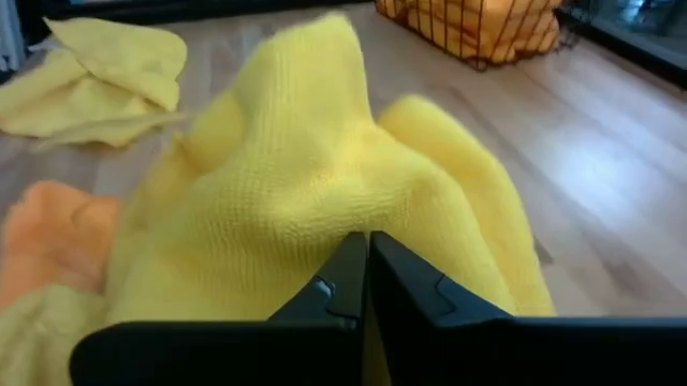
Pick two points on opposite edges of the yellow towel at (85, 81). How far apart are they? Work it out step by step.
Physical span ≈ 15.7 cm
Edge pixels: (29, 73), (178, 96)
Span in the image = sqrt((178 - 29)^2 + (96 - 73)^2) = 151 px
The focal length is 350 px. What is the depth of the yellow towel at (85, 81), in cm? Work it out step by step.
Distance from the camera = focal length * physical span / span in the image = 350 * 15.7 / 151 = 36.4 cm
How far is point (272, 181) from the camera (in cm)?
10.9
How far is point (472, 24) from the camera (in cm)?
37.4
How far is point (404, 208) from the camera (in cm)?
11.1
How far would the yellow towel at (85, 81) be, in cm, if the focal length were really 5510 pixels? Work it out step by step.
Distance from the camera = focal length * physical span / span in the image = 5510 * 15.7 / 151 = 572.9 cm
